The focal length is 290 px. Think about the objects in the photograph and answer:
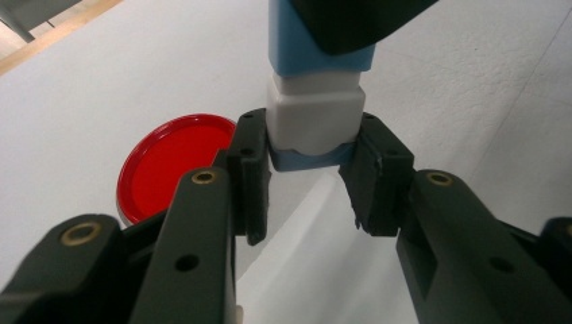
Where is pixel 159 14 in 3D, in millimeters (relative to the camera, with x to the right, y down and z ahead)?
(-131, -153, 301)

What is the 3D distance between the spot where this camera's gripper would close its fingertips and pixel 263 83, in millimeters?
117

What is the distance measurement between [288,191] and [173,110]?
11.3 cm

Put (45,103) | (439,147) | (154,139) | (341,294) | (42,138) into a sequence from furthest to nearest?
(45,103) → (42,138) → (154,139) → (439,147) → (341,294)

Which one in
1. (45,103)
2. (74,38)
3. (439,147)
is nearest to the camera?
(439,147)

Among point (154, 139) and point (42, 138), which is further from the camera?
point (42, 138)

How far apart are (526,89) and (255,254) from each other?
17.7 cm

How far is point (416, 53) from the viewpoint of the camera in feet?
0.652

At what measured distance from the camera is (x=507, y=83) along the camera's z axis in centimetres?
17.1

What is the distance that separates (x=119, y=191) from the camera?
0.159m

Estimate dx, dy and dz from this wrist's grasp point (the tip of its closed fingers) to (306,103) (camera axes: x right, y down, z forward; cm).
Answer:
(0.1, -1.1, -2.9)

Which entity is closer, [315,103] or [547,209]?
[315,103]

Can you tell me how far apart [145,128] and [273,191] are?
0.111 meters

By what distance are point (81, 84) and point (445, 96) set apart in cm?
28.7

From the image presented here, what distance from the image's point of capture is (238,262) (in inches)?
5.56

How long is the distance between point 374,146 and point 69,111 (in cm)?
25.5

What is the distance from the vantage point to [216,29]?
264mm

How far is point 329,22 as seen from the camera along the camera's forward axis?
0.061 meters

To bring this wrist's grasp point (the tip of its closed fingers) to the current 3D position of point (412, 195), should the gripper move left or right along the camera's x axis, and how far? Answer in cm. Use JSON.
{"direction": "right", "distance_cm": 2.8}

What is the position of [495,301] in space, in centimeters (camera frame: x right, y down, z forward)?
(3.2, 2.2, 4.5)

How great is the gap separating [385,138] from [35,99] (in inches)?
11.93

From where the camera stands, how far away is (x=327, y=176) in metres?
0.157

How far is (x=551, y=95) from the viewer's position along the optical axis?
161mm

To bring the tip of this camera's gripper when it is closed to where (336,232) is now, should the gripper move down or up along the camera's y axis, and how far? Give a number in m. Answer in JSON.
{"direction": "down", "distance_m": 0.038}

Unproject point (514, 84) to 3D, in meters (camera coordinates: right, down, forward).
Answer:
(0.134, -0.046, 0.170)

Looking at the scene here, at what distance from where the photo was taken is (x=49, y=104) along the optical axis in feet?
0.805

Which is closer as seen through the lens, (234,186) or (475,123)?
(234,186)
